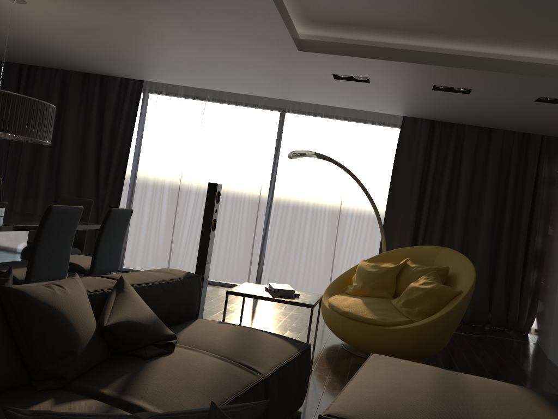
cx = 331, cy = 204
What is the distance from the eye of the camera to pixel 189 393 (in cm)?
181

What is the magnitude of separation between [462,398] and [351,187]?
14.8ft

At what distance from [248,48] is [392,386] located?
3137mm

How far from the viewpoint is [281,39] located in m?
3.86

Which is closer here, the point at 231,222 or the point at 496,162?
the point at 496,162

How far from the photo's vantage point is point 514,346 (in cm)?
532

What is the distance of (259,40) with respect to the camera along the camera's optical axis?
396 centimetres

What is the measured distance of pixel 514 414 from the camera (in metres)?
2.05

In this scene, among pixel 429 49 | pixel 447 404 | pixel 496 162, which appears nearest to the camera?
pixel 447 404

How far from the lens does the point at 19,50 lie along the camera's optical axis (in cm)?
544

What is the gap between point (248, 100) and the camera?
6.52m

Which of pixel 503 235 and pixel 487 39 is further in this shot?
pixel 503 235

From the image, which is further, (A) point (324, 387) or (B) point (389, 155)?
(B) point (389, 155)

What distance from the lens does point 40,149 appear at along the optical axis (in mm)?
6357

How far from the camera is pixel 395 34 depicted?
3.91m

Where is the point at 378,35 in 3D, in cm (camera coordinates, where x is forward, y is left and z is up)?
(398, -39, 140)

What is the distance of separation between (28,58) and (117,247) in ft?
10.6

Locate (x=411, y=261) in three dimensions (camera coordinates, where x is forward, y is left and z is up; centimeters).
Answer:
(470, -78, -56)

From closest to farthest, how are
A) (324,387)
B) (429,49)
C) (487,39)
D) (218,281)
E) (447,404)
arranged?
(447,404), (324,387), (487,39), (429,49), (218,281)

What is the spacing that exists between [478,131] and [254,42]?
3318 millimetres

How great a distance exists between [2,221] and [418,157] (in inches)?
172

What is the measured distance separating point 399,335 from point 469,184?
2.91 meters

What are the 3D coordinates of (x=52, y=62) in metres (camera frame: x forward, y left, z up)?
(5.80, 3.38, 1.72)
